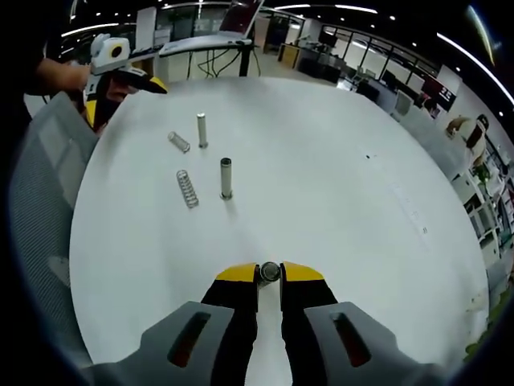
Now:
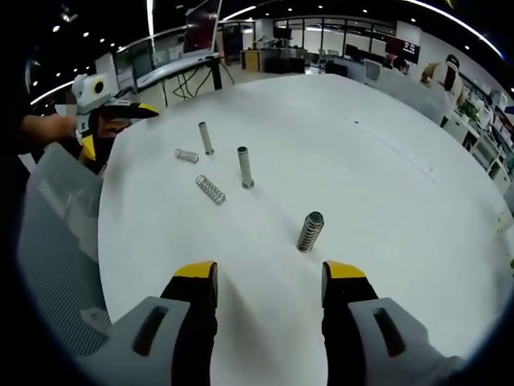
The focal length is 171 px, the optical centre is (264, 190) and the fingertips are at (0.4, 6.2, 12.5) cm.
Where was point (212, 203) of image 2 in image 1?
[184, 204]
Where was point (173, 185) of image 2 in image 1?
[156, 170]
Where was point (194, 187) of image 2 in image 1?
[174, 180]
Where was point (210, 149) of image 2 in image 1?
[204, 142]
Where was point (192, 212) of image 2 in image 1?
[163, 207]
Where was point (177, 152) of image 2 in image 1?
[171, 135]
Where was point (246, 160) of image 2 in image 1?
[229, 172]
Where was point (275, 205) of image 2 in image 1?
[244, 227]
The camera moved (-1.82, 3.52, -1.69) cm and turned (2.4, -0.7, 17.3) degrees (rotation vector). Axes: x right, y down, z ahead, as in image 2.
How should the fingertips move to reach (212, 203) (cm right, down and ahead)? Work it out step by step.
Match in image 1: (184, 204)
Lens distortion: small
Corrected for the turn = (184, 204) rotated by (-2.4, 0.7, -17.3) degrees = (195, 234)
Shift in y = 234 - 203 = 31 px
Pixels from centre = 234 - 190 = 44 px
Depth = (focal length * move down - pixels from centre * move ahead) / shift = (171 * 3.52 - 44 * (-1.69)) / 31 = (601.92 - (-74.36)) / 31 = 676.28 / 31 = 21.8 cm
Right of the camera: about -6.9 cm
Down from the camera: about 1.7 cm
From the fingertips = (right, down, depth) - fingertips = (-6.9, 1.7, 21.8) - (0.4, 6.2, 12.5) = (-7.3, -4.5, 9.3) cm
Between the fingers? no
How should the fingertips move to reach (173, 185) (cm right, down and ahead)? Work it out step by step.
Match in image 1: (156, 170)
Lens distortion: too large to triangulate
Depth by eye: about 23.3 cm
Right of the camera: about -13.7 cm
Down from the camera: about -0.8 cm
From the fingertips = (right, down, depth) - fingertips = (-13.7, -0.8, 23.3) - (0.4, 6.2, 12.5) = (-14.1, -7.0, 10.8) cm
Between the fingers? no
